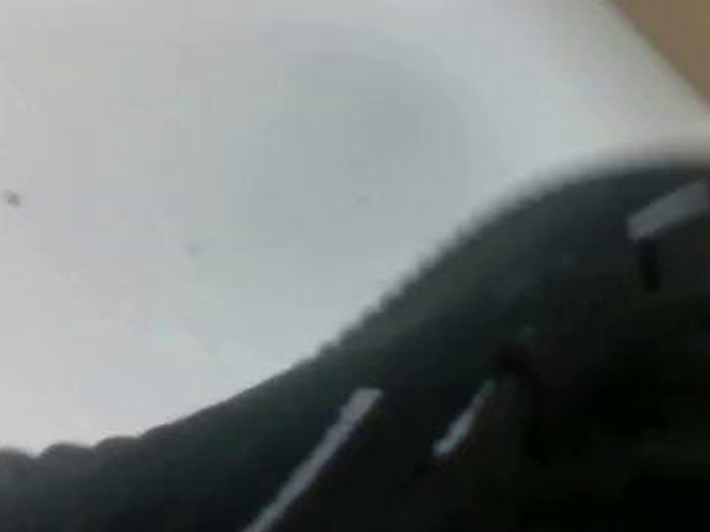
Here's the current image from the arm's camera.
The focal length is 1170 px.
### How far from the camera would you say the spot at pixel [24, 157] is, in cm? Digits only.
31.2

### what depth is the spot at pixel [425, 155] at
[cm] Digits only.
32.7

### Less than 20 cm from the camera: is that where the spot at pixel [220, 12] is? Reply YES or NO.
NO

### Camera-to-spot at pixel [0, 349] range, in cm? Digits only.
30.7

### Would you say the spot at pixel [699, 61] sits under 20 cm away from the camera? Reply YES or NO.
NO

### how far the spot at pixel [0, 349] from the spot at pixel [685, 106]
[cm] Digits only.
19.9

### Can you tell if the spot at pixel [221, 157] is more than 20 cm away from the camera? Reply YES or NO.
YES

